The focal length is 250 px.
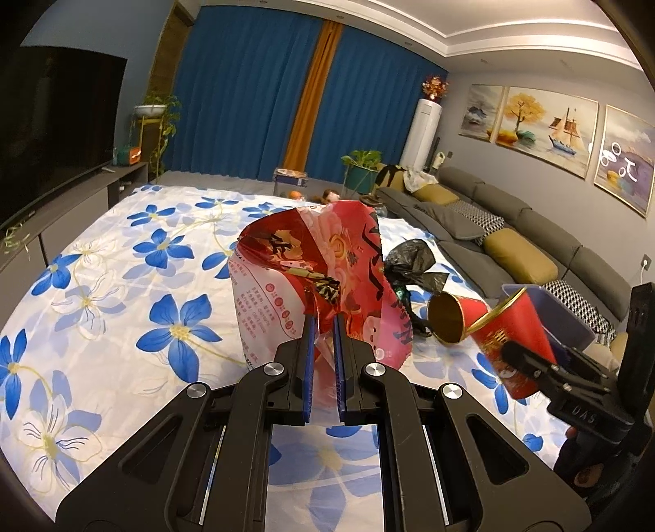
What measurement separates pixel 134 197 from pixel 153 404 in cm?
50.2

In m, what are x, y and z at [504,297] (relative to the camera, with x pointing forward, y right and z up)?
(0.386, 0.349, -0.071)

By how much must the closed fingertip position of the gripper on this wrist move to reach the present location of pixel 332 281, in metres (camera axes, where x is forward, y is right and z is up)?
(0.003, 0.005, 0.024)

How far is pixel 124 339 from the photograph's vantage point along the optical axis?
179 millimetres

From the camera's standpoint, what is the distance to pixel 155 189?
1.654ft

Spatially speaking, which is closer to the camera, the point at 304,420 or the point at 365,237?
the point at 304,420

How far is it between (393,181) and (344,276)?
2.900 m

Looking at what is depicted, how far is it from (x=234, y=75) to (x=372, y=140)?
208.3 cm

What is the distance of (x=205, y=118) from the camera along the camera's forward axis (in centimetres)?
257.1

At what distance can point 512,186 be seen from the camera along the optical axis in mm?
1914

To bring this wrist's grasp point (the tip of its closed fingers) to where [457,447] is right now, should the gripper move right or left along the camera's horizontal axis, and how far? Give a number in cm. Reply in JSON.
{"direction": "right", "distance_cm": 3.5}

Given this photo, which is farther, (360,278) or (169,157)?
(169,157)

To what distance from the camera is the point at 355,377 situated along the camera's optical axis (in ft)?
0.250

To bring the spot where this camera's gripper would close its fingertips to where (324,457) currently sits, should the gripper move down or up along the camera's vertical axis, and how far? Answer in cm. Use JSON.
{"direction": "down", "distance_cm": 12.0}

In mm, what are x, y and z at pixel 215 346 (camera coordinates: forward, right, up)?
(218, -106, -84)

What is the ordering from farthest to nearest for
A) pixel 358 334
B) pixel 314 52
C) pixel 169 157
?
pixel 169 157 > pixel 314 52 > pixel 358 334

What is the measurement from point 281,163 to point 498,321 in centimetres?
332.0

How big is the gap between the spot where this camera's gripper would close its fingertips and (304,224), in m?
0.056

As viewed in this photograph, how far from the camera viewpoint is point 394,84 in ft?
9.037

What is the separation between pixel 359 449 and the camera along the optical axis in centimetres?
16.2

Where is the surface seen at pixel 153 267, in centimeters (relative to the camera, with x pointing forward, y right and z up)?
(28.2, -23.3, -1.0)

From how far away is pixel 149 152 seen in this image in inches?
67.53

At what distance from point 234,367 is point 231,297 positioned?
0.100 meters

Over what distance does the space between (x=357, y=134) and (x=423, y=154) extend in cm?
96.3

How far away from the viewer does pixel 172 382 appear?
167 millimetres

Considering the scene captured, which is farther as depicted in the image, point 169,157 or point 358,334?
point 169,157

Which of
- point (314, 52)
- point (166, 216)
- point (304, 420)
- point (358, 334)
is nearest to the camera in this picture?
point (304, 420)
